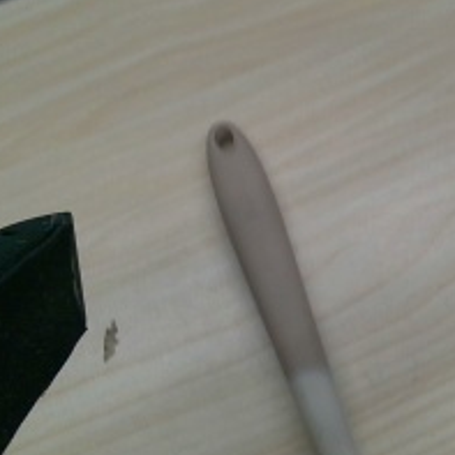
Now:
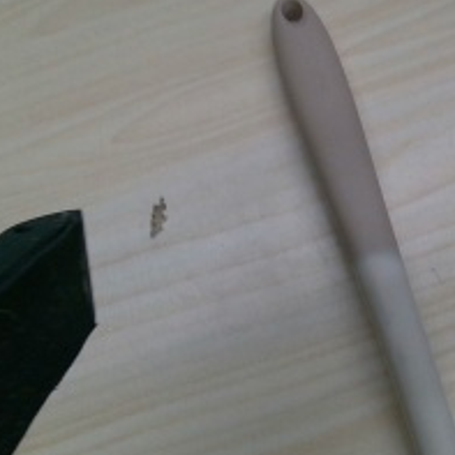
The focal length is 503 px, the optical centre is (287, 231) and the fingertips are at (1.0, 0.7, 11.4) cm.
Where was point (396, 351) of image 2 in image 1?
out of view
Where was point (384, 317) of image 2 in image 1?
[318, 427]
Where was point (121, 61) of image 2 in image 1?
[72, 190]
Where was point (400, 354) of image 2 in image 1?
out of view
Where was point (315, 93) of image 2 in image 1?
[245, 216]
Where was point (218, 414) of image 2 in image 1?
out of view
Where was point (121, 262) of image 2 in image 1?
[77, 387]
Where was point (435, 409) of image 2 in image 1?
out of view
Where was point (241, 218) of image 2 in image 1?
[186, 336]
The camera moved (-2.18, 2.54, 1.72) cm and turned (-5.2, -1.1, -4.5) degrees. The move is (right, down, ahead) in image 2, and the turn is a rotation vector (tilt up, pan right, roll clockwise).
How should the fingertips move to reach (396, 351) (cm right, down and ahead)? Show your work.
Match in image 1: out of view, so can't triangulate
Depth by eye ≈ 15.1 cm
Right of the camera = (x − centre x) × depth / focal length = (396 − 287) × 15.1 / 503 = 3.3 cm
Down from the camera = (y − centre y) × depth / focal length = (351 − 231) × 15.1 / 503 = 3.6 cm
From the fingertips = (right, down, depth) − fingertips = (3.3, 3.6, 15.1) − (1.0, 0.7, 11.4) = (2.3, 2.9, 3.7) cm
Would the fingertips close on that exact spot? no
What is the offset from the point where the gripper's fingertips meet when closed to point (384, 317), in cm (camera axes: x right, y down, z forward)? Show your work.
Match in image 1: (318, 427)
Lens distortion: small
Without the rotation = (318, 427) rotated by (5.2, 1.1, 4.5) degrees = (313, 378)
Parallax in x = 313 − 384 = -71 px
Pixels from centre = 313 − 287 = 26 px
Depth = (focal length × move right − pixels from centre × move ahead) / parallax = (503 × (-2.18) − 26 × 1.72) / (-71) = (-1096.54 − 44.72) / (-71) = -1141.26 / (-71) = 16.1 cm
Right of the camera = (x − centre x) × depth / focal length = (384 − 287) × 16.1 / 503 = 3.1 cm
Down from the camera = (y − centre y) × depth / focal length = (317 − 231) × 16.1 / 503 = 2.8 cm
From the fingertips = (right, down, depth) − fingertips = (3.1, 2.8, 16.1) − (1.0, 0.7, 11.4) = (2.1, 2.1, 4.7) cm
Would the fingertips close on that exact spot? no
